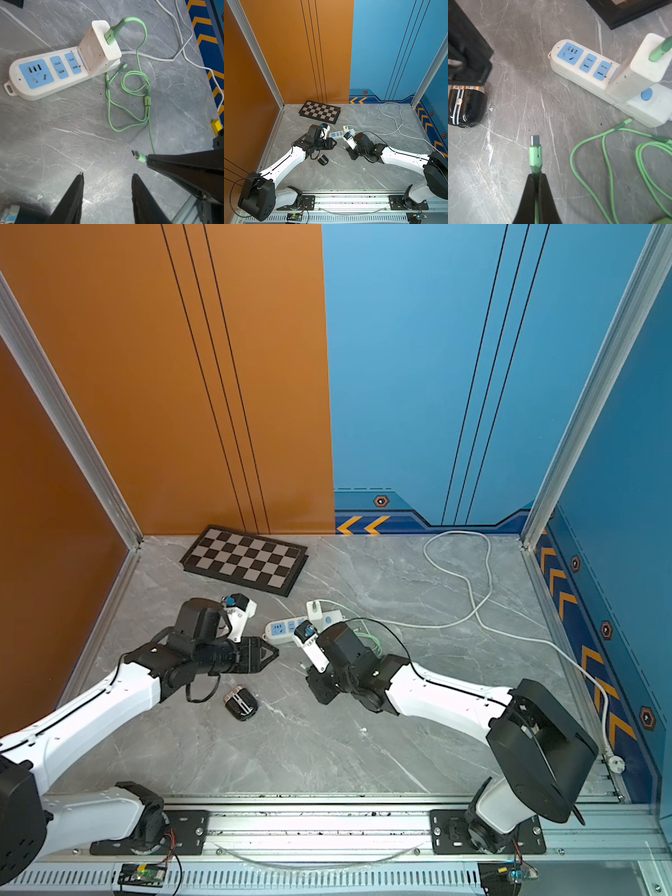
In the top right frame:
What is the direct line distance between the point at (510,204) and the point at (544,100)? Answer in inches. 6.0 in
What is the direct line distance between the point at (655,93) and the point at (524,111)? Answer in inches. 7.5 in
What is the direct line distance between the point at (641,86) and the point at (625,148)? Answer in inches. 3.6 in
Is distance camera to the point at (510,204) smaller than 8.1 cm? no
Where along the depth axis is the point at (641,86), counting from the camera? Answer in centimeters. 15.5 cm
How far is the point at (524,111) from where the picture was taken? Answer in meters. 0.207 m
